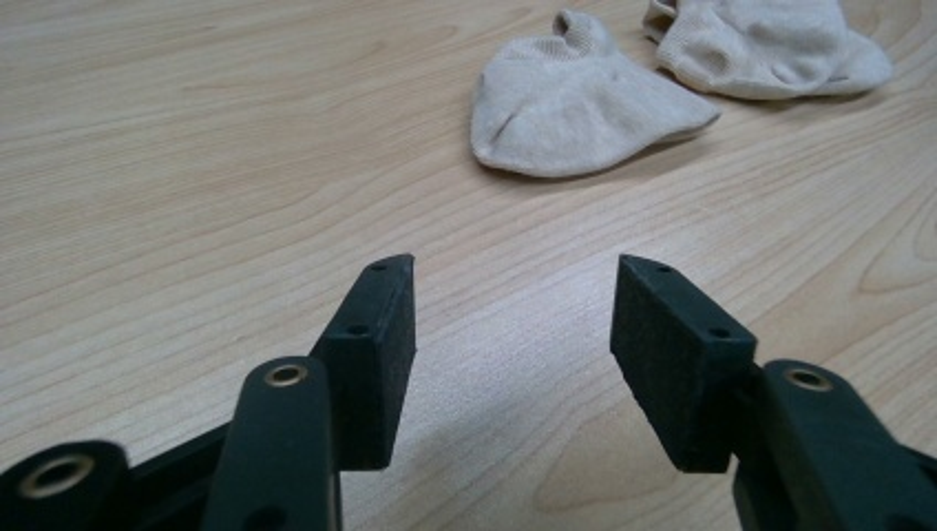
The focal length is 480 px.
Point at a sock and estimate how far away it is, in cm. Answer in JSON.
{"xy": [745, 49], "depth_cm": 22.5}
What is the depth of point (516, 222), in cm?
16.9
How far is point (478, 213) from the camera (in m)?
0.172
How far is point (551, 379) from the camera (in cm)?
13.2
